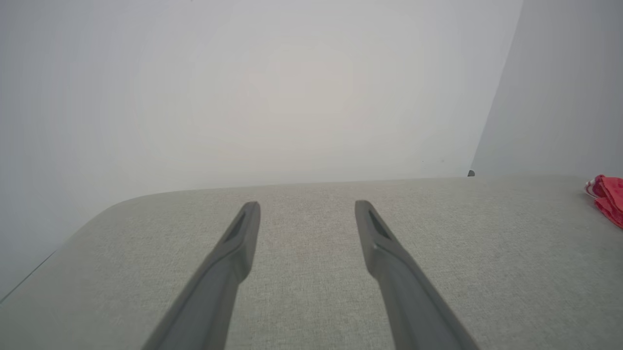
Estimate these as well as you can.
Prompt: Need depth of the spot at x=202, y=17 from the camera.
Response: 50.3 centimeters.

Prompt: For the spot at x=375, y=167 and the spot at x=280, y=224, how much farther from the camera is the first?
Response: 38.8 centimeters.

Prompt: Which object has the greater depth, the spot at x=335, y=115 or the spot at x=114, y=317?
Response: The spot at x=335, y=115.

